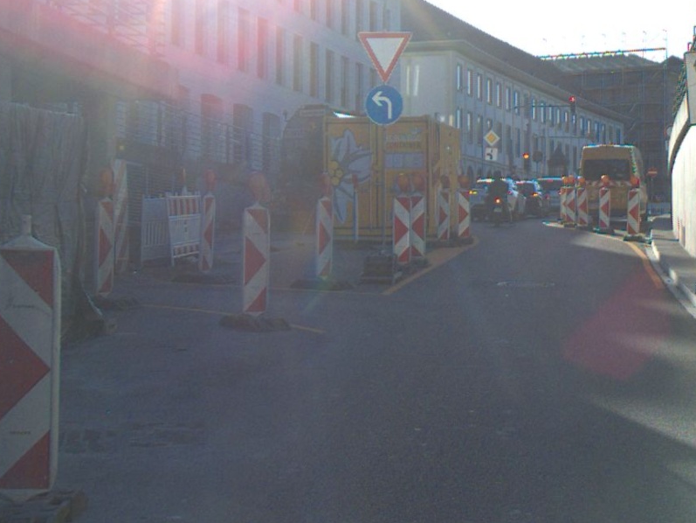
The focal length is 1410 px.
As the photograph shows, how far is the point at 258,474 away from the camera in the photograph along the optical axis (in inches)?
296

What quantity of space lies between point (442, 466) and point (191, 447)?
1505mm

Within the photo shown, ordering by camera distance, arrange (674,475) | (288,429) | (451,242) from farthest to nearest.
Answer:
(451,242) > (288,429) > (674,475)

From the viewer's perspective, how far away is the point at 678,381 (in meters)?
10.7

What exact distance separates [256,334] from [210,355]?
1693 mm

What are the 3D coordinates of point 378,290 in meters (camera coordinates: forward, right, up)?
(19.19, 0.41, -0.38)

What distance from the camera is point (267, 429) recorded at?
8.64 m

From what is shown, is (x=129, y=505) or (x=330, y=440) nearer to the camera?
(x=129, y=505)

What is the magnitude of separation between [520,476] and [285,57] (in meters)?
60.8

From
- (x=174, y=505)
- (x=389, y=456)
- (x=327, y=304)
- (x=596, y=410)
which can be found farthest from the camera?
(x=327, y=304)

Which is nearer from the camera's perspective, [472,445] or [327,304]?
[472,445]

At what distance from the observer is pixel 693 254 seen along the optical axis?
997 inches

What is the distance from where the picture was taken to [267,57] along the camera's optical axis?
64.9 m

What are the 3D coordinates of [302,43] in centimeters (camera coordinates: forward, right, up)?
(6947, -221, 1018)

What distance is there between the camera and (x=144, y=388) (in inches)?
412

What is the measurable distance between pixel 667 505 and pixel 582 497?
17.1 inches

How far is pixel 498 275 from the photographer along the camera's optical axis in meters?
22.0

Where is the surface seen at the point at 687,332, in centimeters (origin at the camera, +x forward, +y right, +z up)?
(1416, 345, -70)

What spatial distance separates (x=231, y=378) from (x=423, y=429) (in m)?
2.65

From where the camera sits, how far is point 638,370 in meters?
11.2

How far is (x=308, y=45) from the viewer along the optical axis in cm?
6996

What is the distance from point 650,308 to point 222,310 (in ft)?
16.6

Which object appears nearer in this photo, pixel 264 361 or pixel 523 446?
pixel 523 446
